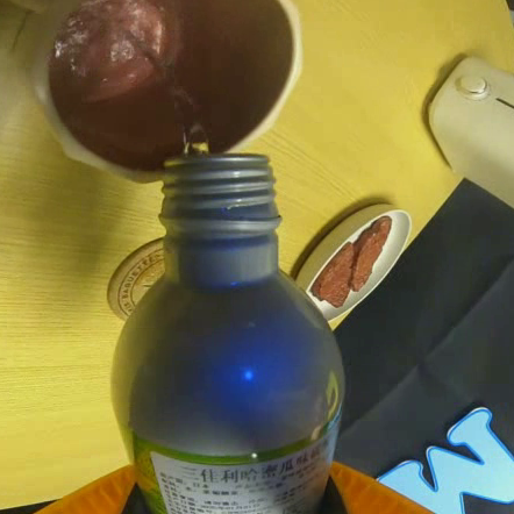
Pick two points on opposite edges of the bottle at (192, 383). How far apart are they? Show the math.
Real size ≈ 5.8 cm
Opposite edges: (115, 408), (334, 340)
Size in the image = √((334 − 115)² + (408 − 340)²) = 229 px
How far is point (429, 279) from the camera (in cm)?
64.6
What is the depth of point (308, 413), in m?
0.085
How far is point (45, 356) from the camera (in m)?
0.308
